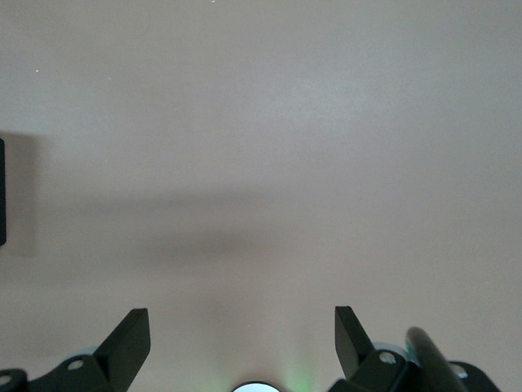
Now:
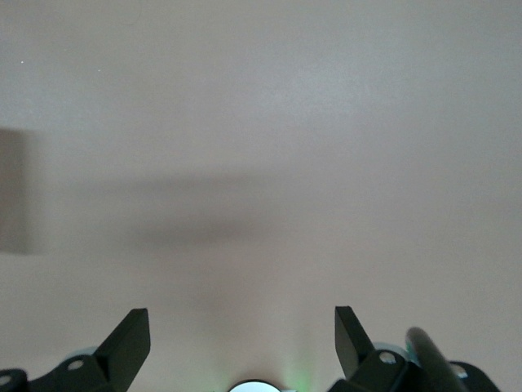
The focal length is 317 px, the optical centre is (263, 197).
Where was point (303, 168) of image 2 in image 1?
[303, 171]
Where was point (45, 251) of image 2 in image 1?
[52, 253]
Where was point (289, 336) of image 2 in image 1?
[290, 337]
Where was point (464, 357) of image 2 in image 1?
[464, 357]
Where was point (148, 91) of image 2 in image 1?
[155, 98]
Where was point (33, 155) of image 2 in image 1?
[43, 159]
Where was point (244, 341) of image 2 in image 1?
[245, 342]
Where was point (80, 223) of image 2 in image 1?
[87, 224]
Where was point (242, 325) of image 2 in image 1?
[244, 326]
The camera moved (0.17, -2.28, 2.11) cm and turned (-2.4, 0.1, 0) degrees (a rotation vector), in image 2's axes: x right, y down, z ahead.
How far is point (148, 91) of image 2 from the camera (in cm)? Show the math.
Same point in image 1: (155, 98)
Lens distortion: small
With the camera's turn undone = (155, 98) rotated by (2.4, -0.1, 0) degrees = (153, 83)
Shift in y = 83 - 91 = -8 px, too small to triangulate
Depth by eye ≈ 57.4 cm
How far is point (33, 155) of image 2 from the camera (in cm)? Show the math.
Same point in image 1: (43, 159)
Lens distortion: small
With the camera's turn undone = (43, 159) rotated by (2.4, -0.1, 0) degrees = (41, 145)
Shift in y = 145 - 155 = -10 px
Pixels from centre = 145 - 197 = -52 px
Depth = (focal length · move down - pixels from centre · move ahead) / shift = (317 · (-2.28) - (-52) · 2.11) / (-10) = (-722.76 - (-109.72)) / (-10) = -613.04 / (-10) = 61.3 cm
